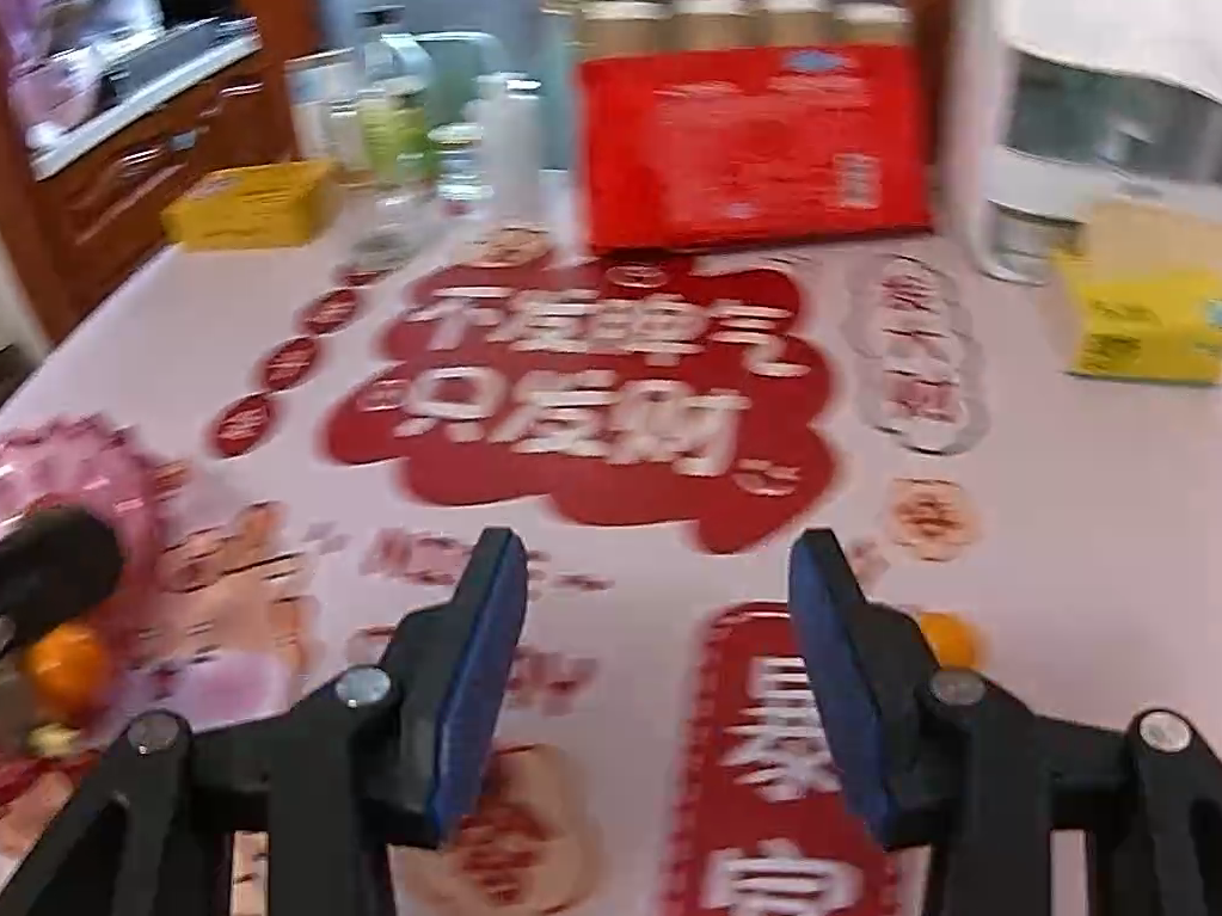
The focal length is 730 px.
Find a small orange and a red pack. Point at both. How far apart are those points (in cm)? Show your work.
Small orange: pixel (72, 669), depth ≈ 22.2 cm
Red pack: pixel (762, 140), depth ≈ 53.6 cm
Offset in the image plane ≈ 45.4 cm
Depth offset = 53.6 - 22.2 = 31.4 cm
Distance = √(offset in the image plane² + depth offset²) = √(45.4² + 31.4²) = 55.2 cm
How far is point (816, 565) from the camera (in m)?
0.11
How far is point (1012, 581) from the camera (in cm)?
32.8
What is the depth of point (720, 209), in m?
0.55
